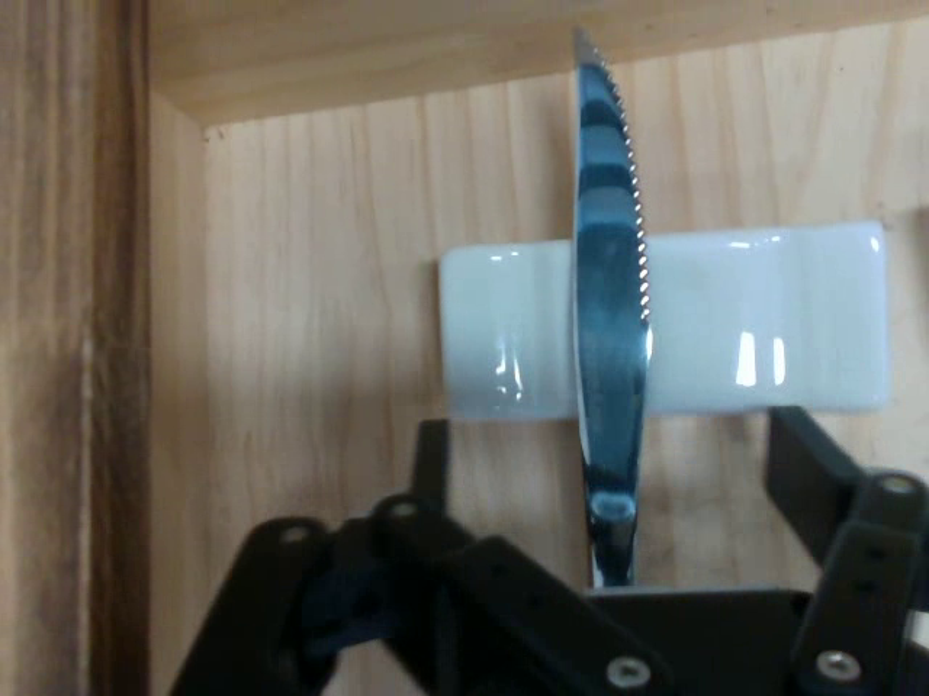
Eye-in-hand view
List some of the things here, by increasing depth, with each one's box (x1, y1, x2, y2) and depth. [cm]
silver serrated knife: [573, 29, 650, 586]; 20.0 cm
wooden tray: [0, 0, 929, 695]; 25.2 cm

